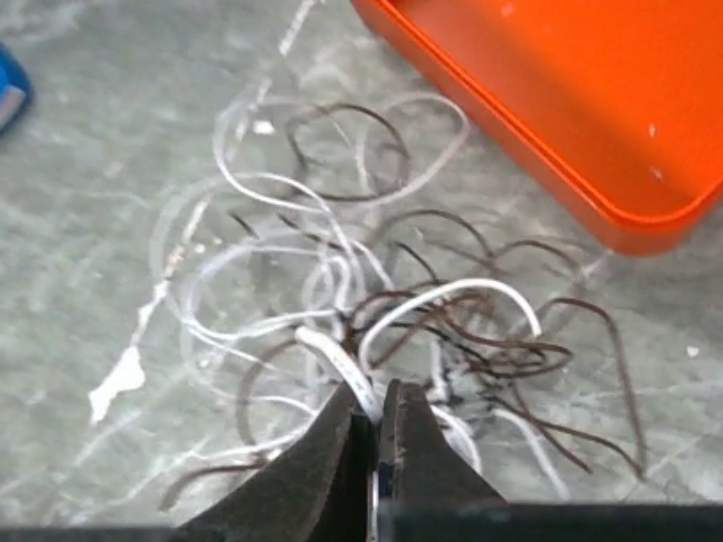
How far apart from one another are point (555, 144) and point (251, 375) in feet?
0.522

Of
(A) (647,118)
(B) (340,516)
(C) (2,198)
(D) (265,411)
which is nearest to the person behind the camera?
(B) (340,516)

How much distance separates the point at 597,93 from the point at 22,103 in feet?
0.875

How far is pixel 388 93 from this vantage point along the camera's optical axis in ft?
1.090

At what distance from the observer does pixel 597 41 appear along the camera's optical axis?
1.009ft

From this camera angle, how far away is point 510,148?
0.969 ft

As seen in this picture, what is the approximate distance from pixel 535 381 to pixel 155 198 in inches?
7.40

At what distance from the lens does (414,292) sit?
0.317 m

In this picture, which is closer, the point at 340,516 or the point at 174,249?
the point at 340,516

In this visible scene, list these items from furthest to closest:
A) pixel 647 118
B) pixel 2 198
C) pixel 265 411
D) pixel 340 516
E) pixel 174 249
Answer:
pixel 2 198 → pixel 174 249 → pixel 265 411 → pixel 647 118 → pixel 340 516

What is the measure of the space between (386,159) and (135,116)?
123 millimetres

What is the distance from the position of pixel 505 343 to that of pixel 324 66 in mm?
145

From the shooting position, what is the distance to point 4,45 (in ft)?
1.291

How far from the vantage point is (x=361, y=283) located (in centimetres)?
32.4

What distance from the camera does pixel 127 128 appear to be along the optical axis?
36.7 cm

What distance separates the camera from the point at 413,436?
109 millimetres

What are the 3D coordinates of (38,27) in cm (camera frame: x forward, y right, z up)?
(38.9, -15.6, 11.8)

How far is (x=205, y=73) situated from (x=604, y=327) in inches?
8.26

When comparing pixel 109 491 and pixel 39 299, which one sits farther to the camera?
pixel 39 299

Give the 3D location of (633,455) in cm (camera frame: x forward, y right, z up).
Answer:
(28.4, 10.4, -7.0)

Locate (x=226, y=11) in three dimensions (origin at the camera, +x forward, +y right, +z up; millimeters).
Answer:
(360, -61, 118)

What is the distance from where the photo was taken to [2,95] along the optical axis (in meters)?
0.368

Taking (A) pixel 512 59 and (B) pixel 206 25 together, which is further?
(B) pixel 206 25
